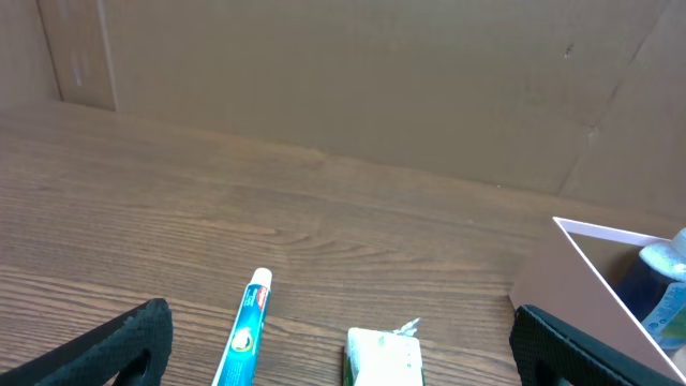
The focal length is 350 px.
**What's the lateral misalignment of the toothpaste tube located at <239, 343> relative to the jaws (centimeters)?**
Close to 7.5 centimeters left.

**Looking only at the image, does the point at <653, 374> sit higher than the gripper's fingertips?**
No.

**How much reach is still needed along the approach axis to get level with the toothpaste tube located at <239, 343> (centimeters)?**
10.7 centimeters ahead.

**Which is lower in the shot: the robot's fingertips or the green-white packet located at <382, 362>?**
The green-white packet located at <382, 362> is lower in the shot.

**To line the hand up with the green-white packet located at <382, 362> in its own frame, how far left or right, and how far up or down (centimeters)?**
Move the gripper 2.8 centimeters right and 14.3 centimeters down.

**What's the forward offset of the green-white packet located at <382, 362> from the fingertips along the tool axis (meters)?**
That'd be 0.097 meters.

